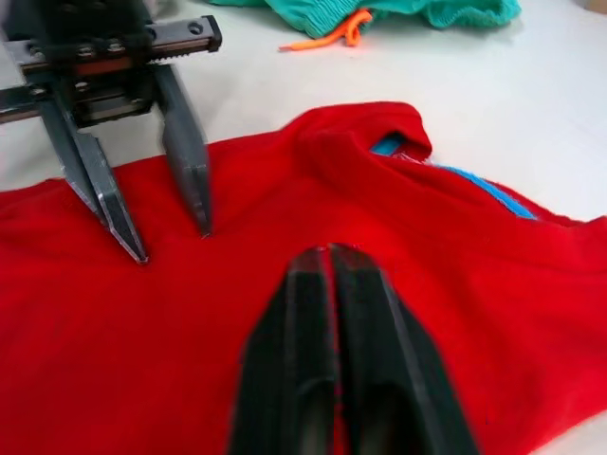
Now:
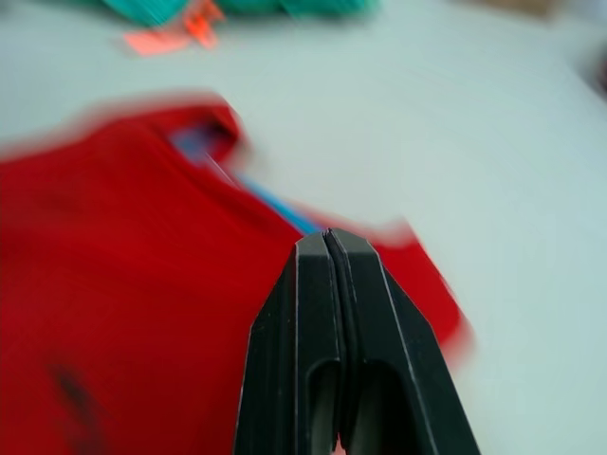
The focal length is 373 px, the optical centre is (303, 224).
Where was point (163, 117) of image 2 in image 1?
[355, 120]
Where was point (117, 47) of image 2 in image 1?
[284, 54]
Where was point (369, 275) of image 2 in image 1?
on the gripper
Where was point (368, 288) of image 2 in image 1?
on the gripper
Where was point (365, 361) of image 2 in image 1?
on the gripper
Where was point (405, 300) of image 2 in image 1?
on the gripper
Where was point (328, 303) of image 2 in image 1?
on the gripper
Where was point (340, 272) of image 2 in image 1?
on the gripper
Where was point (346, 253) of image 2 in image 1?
on the gripper
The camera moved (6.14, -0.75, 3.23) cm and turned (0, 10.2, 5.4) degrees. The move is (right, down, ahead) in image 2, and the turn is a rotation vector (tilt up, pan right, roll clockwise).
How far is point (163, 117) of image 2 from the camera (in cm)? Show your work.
In image 1: (355, 120)
Lens distortion: small
Corrected for the turn = (355, 120) rotated by (0, -10.2, -5.4) degrees = (278, 119)
Shift in x = 278 - 163 = 115 px
Pixels from centre = 278 - 303 = -25 px
Depth = (focal length × move right - pixels from centre × move ahead) / shift = (373 × 6.14 - (-25) × 3.23) / 115 = (2290.22 - (-80.75)) / 115 = 2370.97 / 115 = 20.6 cm
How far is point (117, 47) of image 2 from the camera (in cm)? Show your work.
In image 1: (284, 54)
Lens distortion: small
Corrected for the turn = (284, 54) rotated by (0, -10.2, -5.4) degrees = (200, 55)
Shift in x = 200 - 117 = 83 px
Pixels from centre = 200 - 303 = -103 px
Depth = (focal length × move right - pixels from centre × move ahead) / shift = (373 × 6.14 - (-103) × 3.23) / 83 = (2290.22 - (-332.69)) / 83 = 2622.91 / 83 = 31.6 cm
